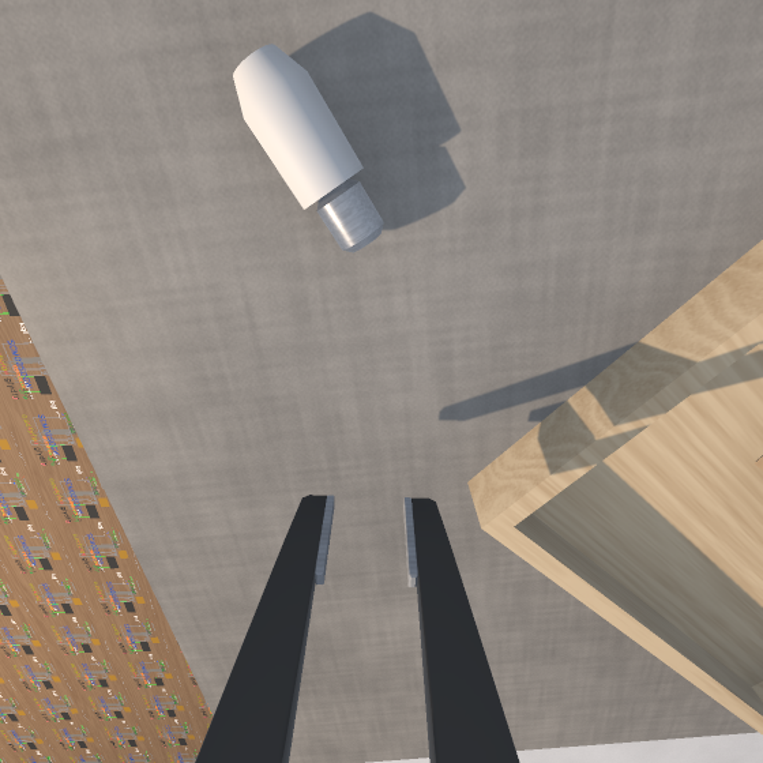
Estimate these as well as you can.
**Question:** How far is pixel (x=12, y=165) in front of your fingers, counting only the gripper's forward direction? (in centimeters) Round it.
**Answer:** 2 cm

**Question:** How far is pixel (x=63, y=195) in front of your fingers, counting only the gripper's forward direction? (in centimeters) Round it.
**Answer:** 2 cm

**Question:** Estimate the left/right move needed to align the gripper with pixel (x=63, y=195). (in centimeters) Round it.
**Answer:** left: 7 cm

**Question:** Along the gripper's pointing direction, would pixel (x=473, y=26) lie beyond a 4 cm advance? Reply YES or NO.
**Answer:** NO

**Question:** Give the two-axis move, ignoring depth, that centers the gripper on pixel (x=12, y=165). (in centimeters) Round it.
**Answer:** left: 8 cm, then up: 8 cm

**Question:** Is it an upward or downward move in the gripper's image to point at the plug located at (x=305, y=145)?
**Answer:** up

